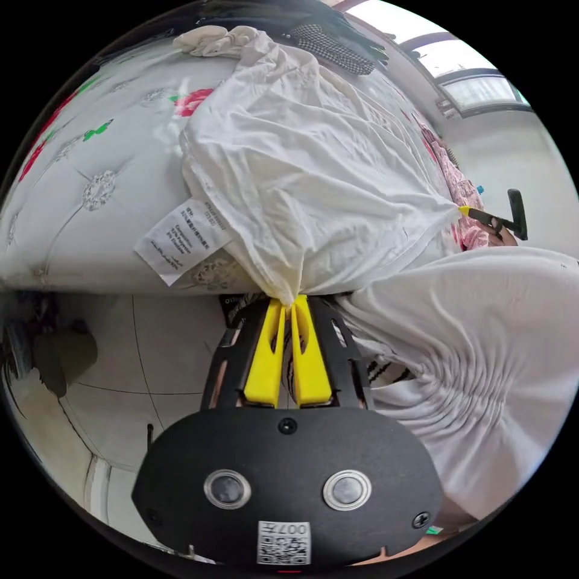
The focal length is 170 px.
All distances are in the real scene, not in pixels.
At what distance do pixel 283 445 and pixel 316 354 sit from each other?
0.148 feet

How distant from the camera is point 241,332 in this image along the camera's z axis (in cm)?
8.8

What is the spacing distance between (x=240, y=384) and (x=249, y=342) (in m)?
0.023

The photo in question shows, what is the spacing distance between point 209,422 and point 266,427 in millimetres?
20

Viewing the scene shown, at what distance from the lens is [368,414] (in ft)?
0.158

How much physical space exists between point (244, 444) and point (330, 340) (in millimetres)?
62

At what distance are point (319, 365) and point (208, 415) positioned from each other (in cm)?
5.1

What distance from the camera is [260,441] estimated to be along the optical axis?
41 mm

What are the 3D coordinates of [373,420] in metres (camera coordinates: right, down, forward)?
(0.029, 0.044, 0.046)

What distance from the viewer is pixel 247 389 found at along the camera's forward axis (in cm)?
6.2

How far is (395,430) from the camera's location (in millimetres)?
42

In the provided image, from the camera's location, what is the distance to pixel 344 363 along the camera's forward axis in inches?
2.90

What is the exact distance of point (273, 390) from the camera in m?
0.063

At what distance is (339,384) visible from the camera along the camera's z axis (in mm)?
64

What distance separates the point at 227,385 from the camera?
0.203 feet

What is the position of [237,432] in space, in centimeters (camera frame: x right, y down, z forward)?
(-1.7, 4.4, 4.3)

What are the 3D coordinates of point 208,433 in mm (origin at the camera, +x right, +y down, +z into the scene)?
(-27, 45, 41)

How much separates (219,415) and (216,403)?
11 millimetres
